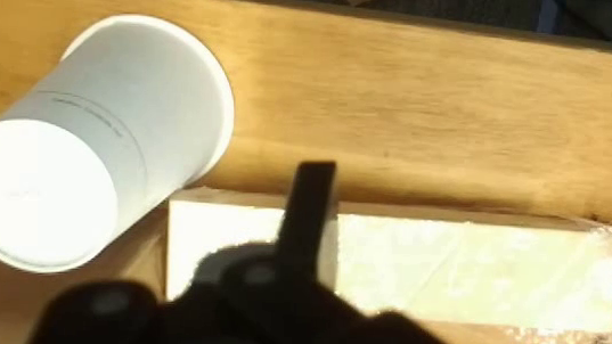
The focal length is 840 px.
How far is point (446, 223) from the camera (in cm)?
39.3
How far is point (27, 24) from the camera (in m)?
0.40
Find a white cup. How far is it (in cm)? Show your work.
Position in the image: (121, 125)
Opposite edges: (35, 86), (153, 208)
Span in the image = sqrt((153 - 35)^2 + (208 - 86)^2) = 170 px
Physical span: about 6.5 cm
Depth = focal length * physical span / span in the image = 840 * 6.5 / 170 = 32.1 cm
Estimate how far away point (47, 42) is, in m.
0.40
